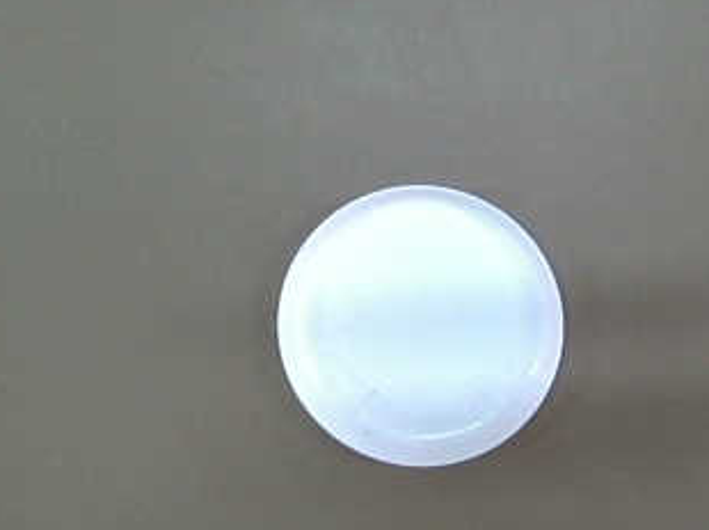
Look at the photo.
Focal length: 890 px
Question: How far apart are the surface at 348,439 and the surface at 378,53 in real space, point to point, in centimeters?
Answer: 25.4 centimeters

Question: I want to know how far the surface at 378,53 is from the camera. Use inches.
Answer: It's about 22.7 inches away.

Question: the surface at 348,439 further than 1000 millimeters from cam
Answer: no

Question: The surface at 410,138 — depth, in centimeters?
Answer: Estimated at 57.8 centimeters.

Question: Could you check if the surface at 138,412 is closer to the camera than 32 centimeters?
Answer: no

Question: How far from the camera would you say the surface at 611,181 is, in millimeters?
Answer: Somewhere near 559 millimeters.

